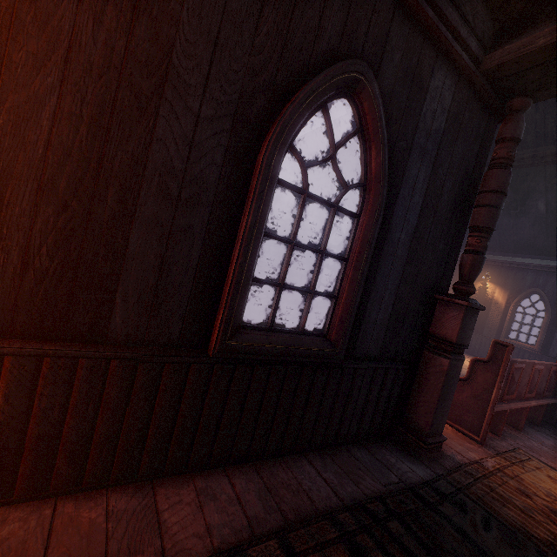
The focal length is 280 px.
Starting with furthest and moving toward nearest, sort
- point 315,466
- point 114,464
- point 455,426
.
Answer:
1. point 455,426
2. point 315,466
3. point 114,464

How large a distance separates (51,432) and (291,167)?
6.41 meters

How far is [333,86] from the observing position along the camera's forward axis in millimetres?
1924

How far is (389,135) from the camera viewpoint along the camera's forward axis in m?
2.35

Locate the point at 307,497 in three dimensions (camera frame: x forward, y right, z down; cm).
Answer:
(198, 21, 156)

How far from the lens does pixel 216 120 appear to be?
1.64 m

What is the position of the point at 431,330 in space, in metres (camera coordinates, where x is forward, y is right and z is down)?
(3.01, 1.65, 0.56)

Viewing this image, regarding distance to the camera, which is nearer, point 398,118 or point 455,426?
point 398,118

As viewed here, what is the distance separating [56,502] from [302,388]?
64.6 inches

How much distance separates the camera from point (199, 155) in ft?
5.35

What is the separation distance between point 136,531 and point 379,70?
3.41 meters

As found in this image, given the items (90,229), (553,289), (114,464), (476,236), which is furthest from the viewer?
(553,289)

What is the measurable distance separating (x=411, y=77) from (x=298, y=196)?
12.7ft

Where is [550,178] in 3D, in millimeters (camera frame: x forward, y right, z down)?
(8820, 8614, -3156)

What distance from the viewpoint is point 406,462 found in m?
2.71

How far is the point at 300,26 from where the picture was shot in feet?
5.90

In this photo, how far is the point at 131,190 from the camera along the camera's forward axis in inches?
58.7

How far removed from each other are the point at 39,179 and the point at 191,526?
6.48ft

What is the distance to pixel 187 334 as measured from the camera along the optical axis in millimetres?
1782

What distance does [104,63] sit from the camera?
1.34m

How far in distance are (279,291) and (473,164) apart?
2.70 m

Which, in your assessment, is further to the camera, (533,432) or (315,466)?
(533,432)

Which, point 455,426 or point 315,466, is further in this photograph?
point 455,426
